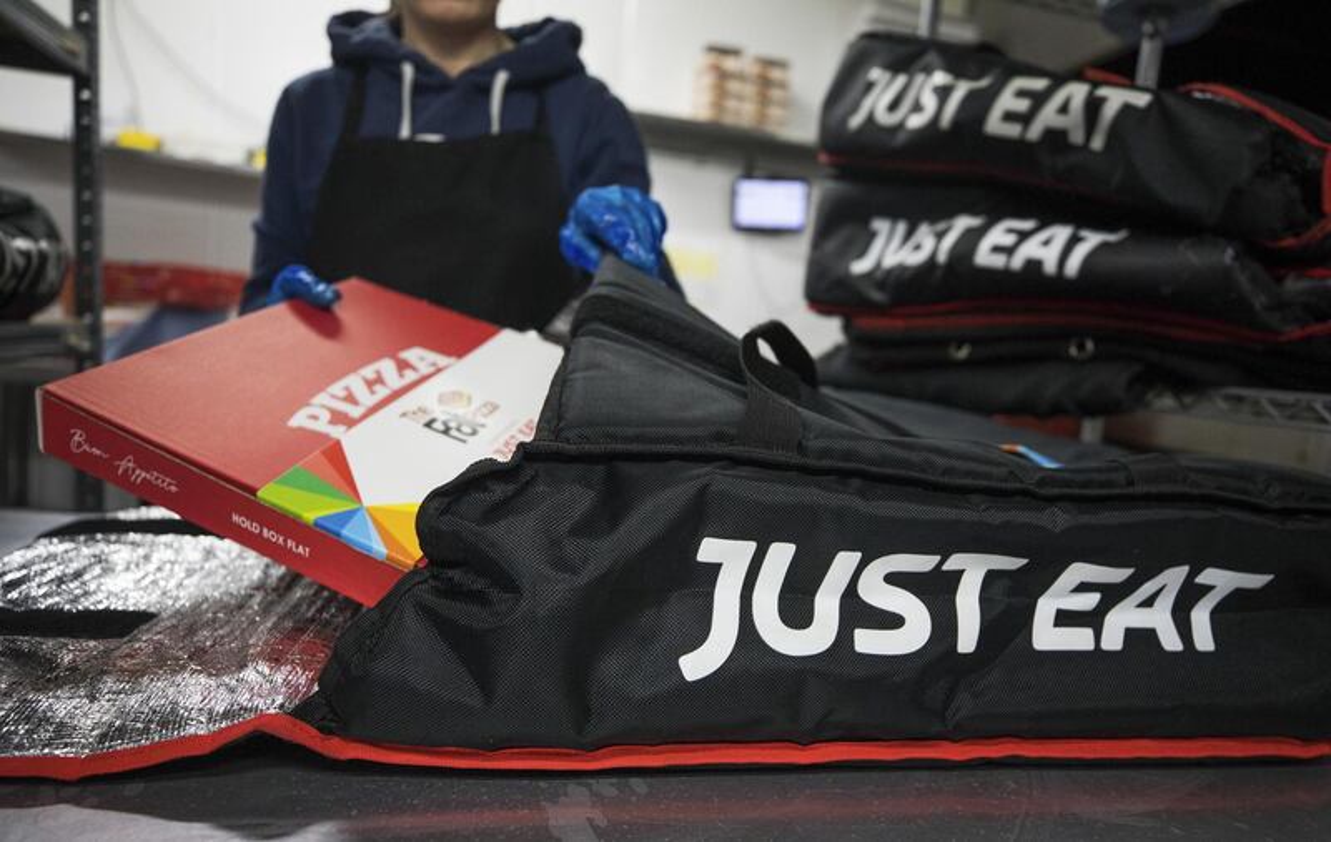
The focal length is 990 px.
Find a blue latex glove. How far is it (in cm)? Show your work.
Position in the image: (614, 228)
Endpoints: (561, 228), (664, 232)
Apparent size = sqrt((664 - 561)^2 + (232 - 228)^2) = 103 px
Actual size ≈ 10.0 cm
Depth = focal length * actual size / apparent size = 990 * 10.0 / 103 = 96.1 cm
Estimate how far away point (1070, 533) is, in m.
0.600
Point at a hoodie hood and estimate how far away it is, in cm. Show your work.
Position in the image: (518, 62)
Endpoints: (328, 39), (581, 62)
Apparent size = sqrt((581 - 328)^2 + (62 - 39)^2) = 254 px
Actual size ≈ 29.7 cm
Depth = focal length * actual size / apparent size = 990 * 29.7 / 254 = 115.8 cm
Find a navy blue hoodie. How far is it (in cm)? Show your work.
Position in the image: (435, 112)
Endpoints: (268, 155), (604, 85)
Apparent size = sqrt((604 - 268)^2 + (155 - 85)^2) = 343 px
Actual size ≈ 40.4 cm
Depth = focal length * actual size / apparent size = 990 * 40.4 / 343 = 116.6 cm
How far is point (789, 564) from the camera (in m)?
0.574
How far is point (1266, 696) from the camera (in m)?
0.621
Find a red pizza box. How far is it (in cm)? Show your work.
Position in the image: (306, 425)
Endpoints: (42, 445), (541, 400)
Apparent size = sqrt((541 - 42)^2 + (445 - 400)^2) = 501 px
Actual size ≈ 33.5 cm
Depth = focal length * actual size / apparent size = 990 * 33.5 / 501 = 66.2 cm
